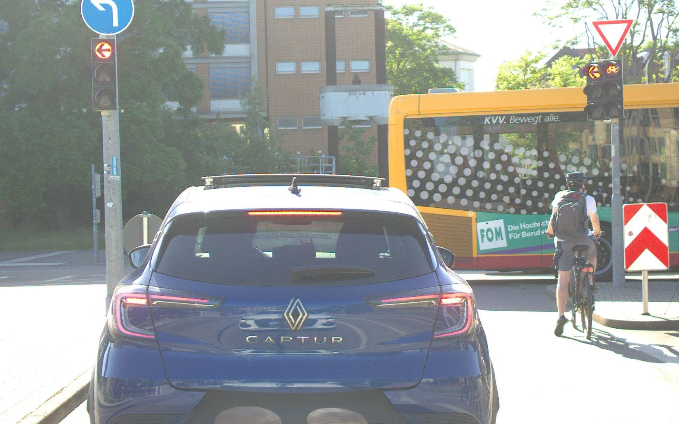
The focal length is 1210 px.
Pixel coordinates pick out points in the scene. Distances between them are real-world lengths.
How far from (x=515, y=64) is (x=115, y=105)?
109 ft

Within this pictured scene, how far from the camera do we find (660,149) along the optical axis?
61.7 feet

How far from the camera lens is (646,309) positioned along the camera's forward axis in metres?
13.9

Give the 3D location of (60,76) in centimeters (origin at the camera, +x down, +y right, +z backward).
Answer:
(-546, -1162, -5086)

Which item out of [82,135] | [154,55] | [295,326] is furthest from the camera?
[154,55]

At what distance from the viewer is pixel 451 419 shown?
16.1ft

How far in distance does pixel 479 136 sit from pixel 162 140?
113 ft

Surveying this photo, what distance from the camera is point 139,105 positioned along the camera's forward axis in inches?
2083

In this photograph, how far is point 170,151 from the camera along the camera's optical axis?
2126 inches

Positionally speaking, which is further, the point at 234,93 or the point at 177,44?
the point at 234,93

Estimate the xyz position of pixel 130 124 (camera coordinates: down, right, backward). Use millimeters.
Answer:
(-3577, -8927, -52339)

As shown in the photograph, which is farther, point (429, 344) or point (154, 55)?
point (154, 55)

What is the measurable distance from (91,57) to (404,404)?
159 feet

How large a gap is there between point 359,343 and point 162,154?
161ft

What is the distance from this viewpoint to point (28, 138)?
50.3 metres

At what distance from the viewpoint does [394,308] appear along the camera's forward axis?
4889 millimetres

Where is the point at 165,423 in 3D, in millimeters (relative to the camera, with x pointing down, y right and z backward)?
(858, -687, -4844)

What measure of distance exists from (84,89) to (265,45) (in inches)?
1091

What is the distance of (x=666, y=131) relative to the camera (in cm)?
2111

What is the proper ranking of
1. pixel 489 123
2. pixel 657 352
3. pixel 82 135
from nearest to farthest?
1. pixel 657 352
2. pixel 489 123
3. pixel 82 135

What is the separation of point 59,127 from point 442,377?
48.1 m

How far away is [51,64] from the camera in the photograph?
168 feet

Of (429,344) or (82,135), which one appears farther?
(82,135)
